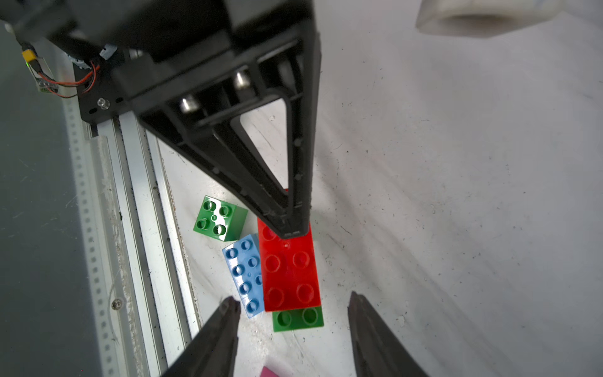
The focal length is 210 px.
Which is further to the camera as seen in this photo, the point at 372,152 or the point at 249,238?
the point at 372,152

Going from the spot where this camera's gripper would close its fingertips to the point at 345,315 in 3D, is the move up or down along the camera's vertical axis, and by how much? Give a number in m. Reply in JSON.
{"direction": "down", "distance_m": 0.062}

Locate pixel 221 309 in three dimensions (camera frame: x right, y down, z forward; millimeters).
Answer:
(-28, 45, 84)

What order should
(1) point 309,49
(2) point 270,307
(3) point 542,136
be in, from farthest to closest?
1. (3) point 542,136
2. (2) point 270,307
3. (1) point 309,49

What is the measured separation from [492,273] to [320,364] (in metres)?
0.179

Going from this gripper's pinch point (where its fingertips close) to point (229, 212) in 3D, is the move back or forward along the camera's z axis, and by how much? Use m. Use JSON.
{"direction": "forward", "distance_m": 0.090}

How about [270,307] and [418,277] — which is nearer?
[270,307]

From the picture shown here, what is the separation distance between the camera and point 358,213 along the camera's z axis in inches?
8.53

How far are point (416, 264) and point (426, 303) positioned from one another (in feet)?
0.107

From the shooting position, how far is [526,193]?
0.208 m

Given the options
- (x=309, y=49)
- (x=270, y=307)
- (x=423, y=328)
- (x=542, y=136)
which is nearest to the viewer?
(x=309, y=49)

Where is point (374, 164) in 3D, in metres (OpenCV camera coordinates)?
(0.086, -0.024, 0.225)

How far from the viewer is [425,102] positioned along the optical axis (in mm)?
233

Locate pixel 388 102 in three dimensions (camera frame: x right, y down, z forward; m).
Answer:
(0.107, -0.090, 0.237)

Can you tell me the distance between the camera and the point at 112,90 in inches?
10.18

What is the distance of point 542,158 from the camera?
21.3 centimetres

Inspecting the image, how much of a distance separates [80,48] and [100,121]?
0.081 meters

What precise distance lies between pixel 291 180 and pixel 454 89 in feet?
0.823

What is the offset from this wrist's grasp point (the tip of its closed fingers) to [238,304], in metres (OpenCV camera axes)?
(-0.026, 0.000, 0.004)

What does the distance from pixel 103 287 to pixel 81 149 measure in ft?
0.518

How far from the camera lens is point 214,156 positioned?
0.084 metres

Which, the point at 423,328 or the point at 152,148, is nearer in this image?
the point at 423,328

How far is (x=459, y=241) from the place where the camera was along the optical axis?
0.205 m

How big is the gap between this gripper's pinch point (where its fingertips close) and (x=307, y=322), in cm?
4.2

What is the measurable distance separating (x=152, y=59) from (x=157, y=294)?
232 mm

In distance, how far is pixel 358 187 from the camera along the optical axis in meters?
0.222

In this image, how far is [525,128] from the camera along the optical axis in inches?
8.65
